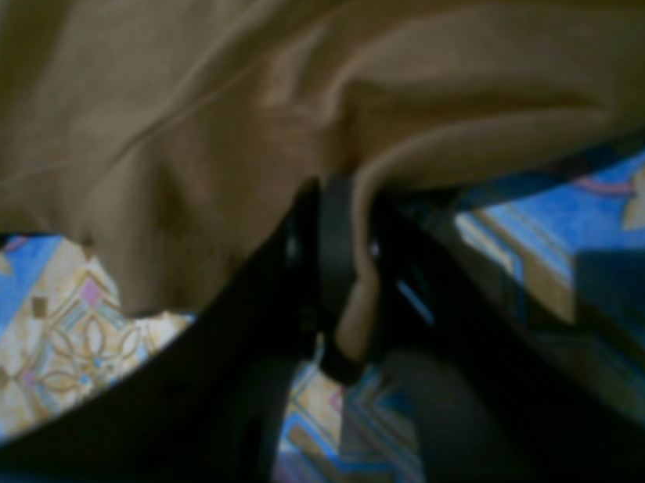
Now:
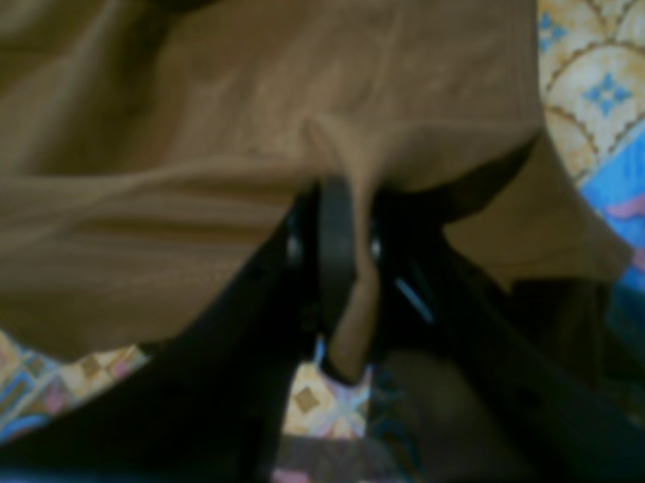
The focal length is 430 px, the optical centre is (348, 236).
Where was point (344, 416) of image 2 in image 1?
hidden
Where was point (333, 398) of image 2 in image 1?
hidden
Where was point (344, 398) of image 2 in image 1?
hidden
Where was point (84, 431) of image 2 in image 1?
on the gripper
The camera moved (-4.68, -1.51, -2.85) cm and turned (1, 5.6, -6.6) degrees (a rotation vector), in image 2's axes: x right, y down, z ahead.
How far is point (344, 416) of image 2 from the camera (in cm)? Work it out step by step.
Match in image 1: hidden, so can't triangulate
Estimated depth ≈ 14.7 cm
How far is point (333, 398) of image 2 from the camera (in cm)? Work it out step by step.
Match in image 1: hidden, so can't triangulate
Estimated depth ≈ 14.8 cm
